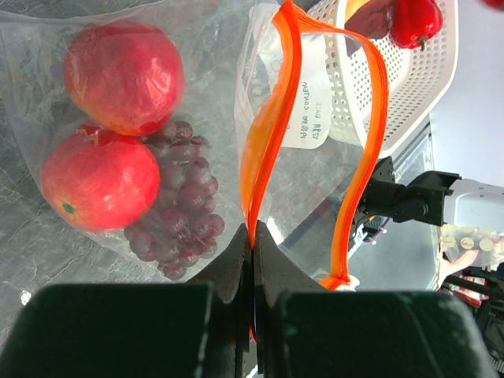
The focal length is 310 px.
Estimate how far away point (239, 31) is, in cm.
35.3
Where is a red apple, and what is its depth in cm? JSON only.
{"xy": [100, 176], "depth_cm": 20.7}
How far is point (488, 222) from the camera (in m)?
0.422
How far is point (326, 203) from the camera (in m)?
0.512
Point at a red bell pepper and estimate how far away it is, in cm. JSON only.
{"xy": [419, 17], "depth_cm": 51.1}
